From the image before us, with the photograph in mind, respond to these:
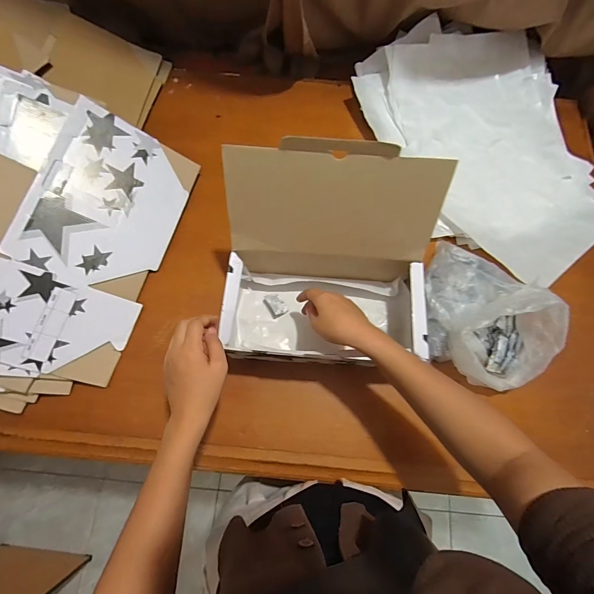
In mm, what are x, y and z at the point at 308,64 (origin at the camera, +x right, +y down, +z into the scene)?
(27, -537, 750)

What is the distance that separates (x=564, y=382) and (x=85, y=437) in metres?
0.757

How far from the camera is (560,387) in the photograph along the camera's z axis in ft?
1.716

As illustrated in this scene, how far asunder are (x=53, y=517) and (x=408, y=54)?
1.650 m

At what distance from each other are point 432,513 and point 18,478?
4.592 ft

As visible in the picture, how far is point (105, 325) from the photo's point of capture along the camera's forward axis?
519mm

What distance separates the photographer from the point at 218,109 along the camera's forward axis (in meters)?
0.673

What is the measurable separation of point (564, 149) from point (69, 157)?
34.53 inches

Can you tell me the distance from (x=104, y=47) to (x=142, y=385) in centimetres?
67.3

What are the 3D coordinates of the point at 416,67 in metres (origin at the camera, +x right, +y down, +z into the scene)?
(0.240, -0.461, 0.653)

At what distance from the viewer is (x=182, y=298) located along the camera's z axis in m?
0.562

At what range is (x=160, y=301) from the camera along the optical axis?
55.4cm

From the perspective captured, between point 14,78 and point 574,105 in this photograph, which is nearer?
point 14,78

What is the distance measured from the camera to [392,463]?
538mm

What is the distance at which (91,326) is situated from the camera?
0.511m

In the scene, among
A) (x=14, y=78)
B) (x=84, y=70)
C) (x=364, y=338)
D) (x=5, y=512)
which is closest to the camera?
(x=364, y=338)

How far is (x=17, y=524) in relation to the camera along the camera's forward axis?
1.074m

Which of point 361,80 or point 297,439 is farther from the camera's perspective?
point 361,80

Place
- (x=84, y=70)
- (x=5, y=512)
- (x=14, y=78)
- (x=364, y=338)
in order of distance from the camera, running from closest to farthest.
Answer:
(x=364, y=338)
(x=14, y=78)
(x=84, y=70)
(x=5, y=512)

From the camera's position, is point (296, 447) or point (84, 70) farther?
point (84, 70)

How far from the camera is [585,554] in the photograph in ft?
0.717

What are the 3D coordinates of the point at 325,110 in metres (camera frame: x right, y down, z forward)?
(0.058, -0.385, 0.670)

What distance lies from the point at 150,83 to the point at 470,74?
2.151 ft
